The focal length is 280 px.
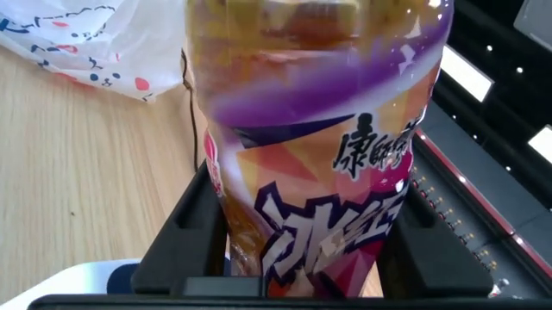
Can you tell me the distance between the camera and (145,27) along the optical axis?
1.095 ft

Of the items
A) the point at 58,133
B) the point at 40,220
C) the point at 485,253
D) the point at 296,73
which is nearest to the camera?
the point at 296,73

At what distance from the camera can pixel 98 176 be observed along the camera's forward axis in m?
0.267

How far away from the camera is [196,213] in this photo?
88 millimetres

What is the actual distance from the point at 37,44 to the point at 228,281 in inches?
10.76

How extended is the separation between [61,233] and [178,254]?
0.184 metres

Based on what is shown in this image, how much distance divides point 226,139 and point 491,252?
2257mm

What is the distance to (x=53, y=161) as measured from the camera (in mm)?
233

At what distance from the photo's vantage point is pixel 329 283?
0.275 feet

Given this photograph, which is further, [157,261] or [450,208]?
[450,208]

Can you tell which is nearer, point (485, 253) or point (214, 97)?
point (214, 97)

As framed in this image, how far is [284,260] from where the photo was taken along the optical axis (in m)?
0.078

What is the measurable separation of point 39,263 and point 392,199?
0.703 ft

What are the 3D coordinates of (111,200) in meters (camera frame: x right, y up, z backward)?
(-0.153, -0.043, -0.263)

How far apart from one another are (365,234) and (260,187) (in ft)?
0.109

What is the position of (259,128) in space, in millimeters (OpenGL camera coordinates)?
(-3, 6, -62)

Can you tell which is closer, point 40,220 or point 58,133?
point 40,220

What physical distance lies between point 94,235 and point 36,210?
0.044 metres

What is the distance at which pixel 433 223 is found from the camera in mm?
82

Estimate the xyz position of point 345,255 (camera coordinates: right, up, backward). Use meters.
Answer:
(0.020, -0.029, -0.080)

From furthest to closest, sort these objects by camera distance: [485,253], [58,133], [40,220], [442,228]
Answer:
[485,253] > [58,133] > [40,220] > [442,228]

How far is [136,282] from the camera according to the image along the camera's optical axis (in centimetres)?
6.6

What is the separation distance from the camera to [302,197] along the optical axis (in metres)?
0.069
